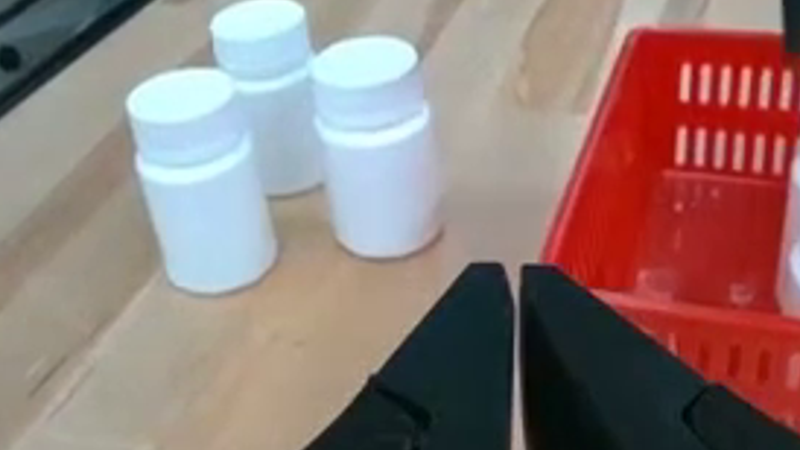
Input: In terms of the image's left and right, which way does the round white cap at (366,71) go to reach the red basket at (670,214)?
Output: right
Input: Considering the gripper fingers open to 8 centimetres, is the round white cap at (366,71) too wide to fit between them?
Output: no
Input: The round white cap at (366,71) remains still. In the picture, must the red basket at (670,214) travel down or up to get to it?
Output: up
